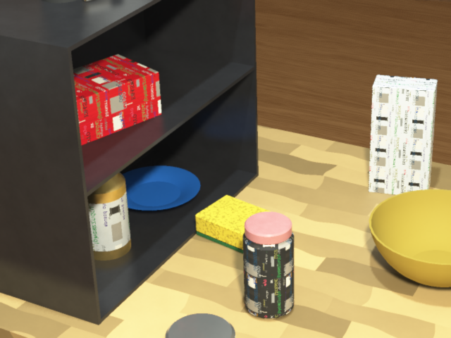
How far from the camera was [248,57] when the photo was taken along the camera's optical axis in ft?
5.08

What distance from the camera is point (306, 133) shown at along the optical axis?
3.22 metres

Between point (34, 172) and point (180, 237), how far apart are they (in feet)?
0.99

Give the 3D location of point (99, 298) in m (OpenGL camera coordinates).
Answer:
(-0.167, -0.171, -1.350)

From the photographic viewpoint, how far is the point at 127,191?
62.60 inches

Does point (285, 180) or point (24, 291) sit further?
point (285, 180)

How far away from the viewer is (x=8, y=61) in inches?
46.51

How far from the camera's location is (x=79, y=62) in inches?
58.51

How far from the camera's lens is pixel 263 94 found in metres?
3.50

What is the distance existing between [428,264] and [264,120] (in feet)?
6.74

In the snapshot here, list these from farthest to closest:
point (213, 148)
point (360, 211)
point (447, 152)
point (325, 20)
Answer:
point (325, 20), point (447, 152), point (213, 148), point (360, 211)

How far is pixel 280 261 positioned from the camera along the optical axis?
126.1 cm

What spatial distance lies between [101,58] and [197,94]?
173 mm

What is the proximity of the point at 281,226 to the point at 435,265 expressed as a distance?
202mm

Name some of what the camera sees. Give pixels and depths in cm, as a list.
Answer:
- box (402, 134): 152.5 cm
- jar (268, 265): 126.0 cm

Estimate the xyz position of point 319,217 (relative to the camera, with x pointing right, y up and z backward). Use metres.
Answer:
(0.140, -0.073, -1.523)

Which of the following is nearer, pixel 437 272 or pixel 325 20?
pixel 437 272

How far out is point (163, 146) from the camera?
1.71 meters
